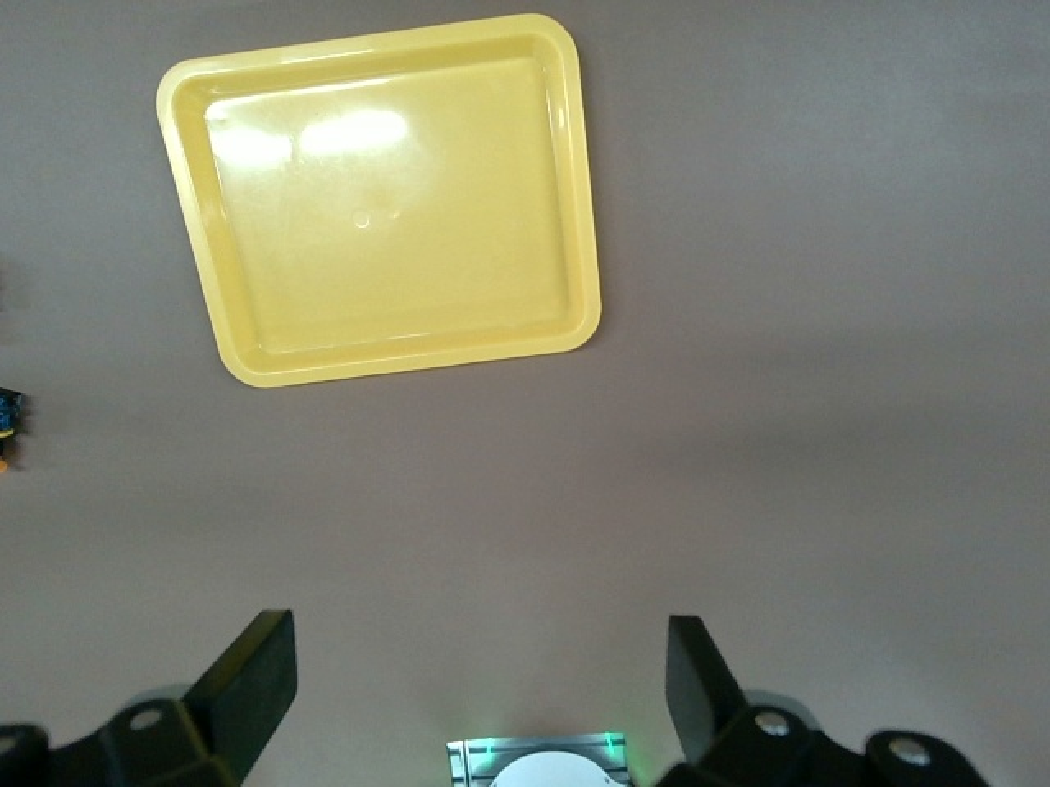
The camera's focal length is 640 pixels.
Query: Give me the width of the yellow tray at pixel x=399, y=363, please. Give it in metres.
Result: 0.337 metres.
